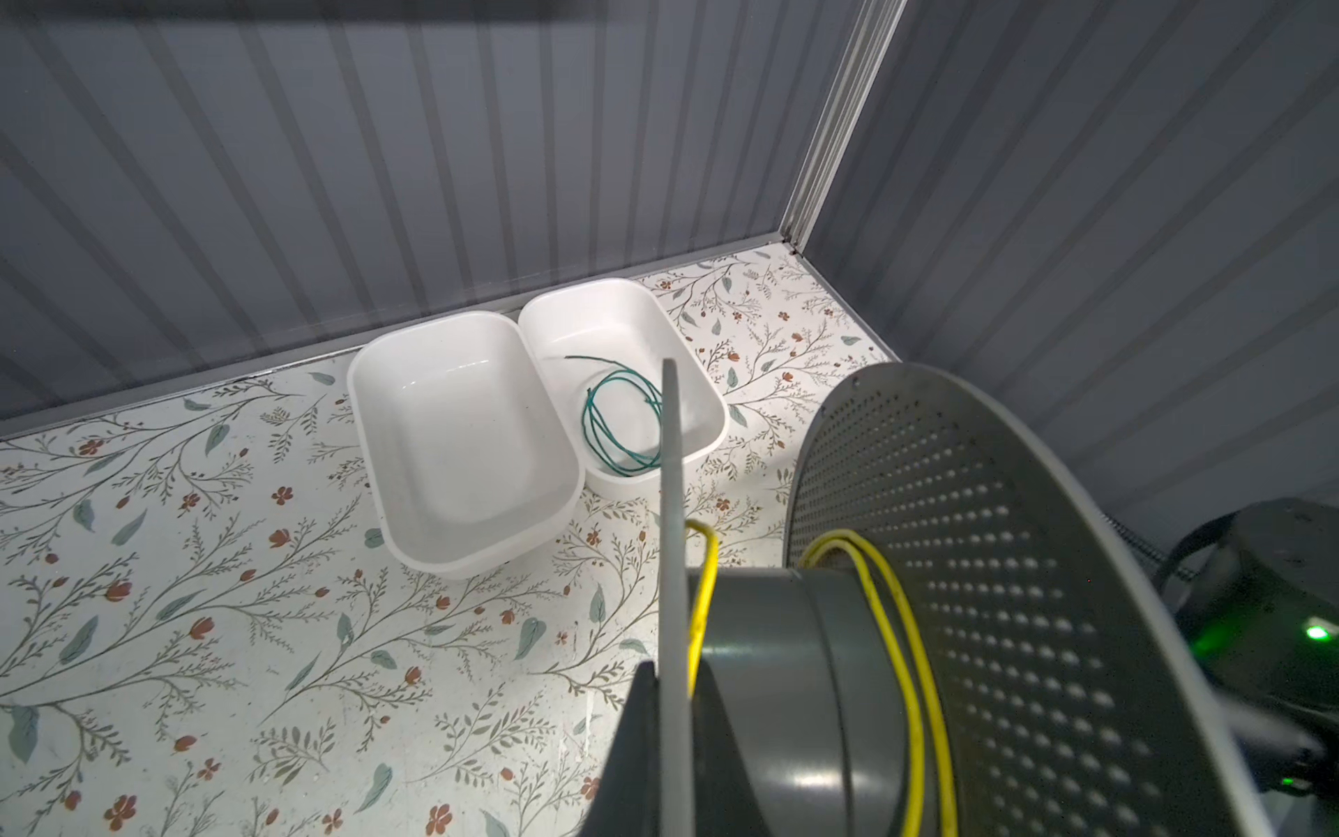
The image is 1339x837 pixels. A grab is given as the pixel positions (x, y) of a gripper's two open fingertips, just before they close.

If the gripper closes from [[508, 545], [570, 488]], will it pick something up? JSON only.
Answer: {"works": false, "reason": "too_narrow"}

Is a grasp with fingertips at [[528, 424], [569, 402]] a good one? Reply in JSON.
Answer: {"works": true}

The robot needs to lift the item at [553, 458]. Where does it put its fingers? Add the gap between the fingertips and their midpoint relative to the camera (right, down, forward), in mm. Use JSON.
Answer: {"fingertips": [[356, 524], [422, 481]], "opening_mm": 58, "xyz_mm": [-241, 67, 405]}

